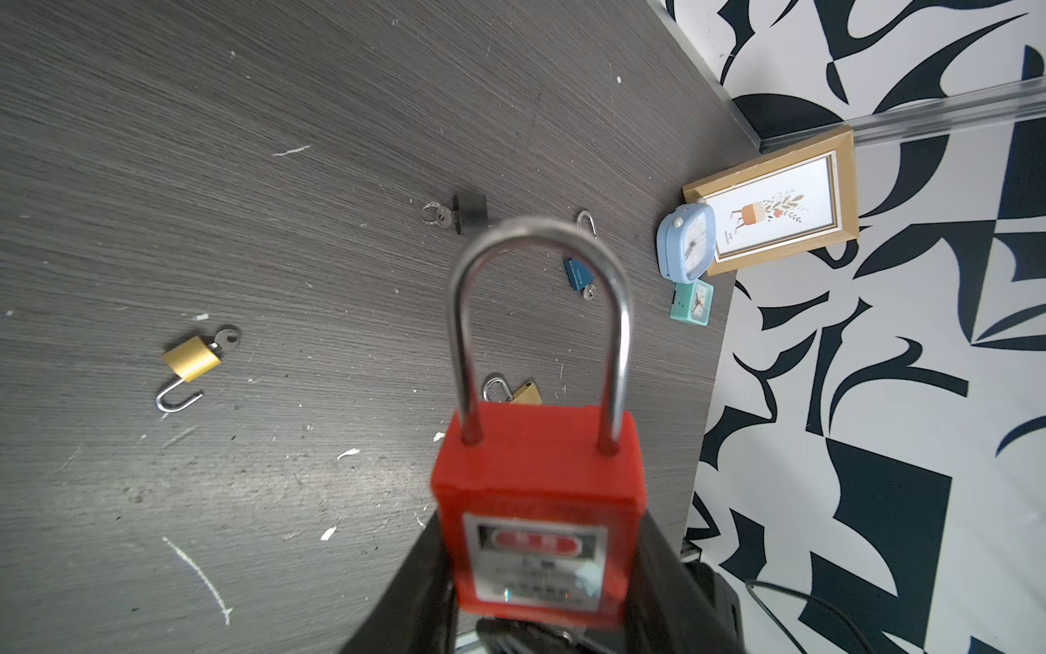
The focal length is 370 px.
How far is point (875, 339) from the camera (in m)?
0.56
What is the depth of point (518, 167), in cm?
36.4
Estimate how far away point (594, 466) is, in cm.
6.9
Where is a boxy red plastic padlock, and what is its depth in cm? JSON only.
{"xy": [539, 486], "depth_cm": 6.6}
